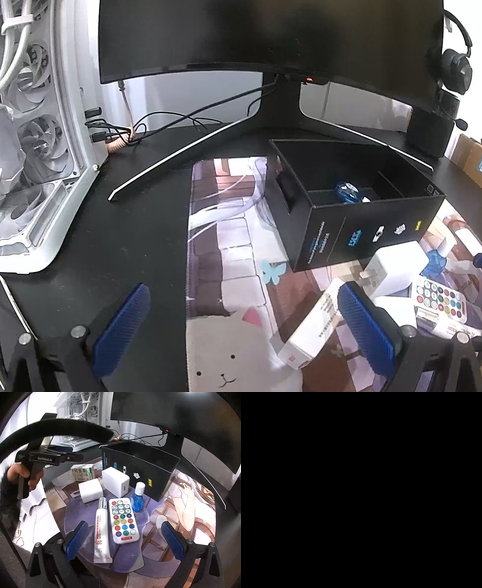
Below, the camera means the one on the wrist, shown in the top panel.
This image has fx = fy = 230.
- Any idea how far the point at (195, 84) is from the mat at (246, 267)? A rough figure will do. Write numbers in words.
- forty-six centimetres
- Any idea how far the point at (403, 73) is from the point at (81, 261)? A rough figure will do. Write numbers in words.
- fifty-six centimetres
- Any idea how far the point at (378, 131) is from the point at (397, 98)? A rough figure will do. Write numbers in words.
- twenty-eight centimetres
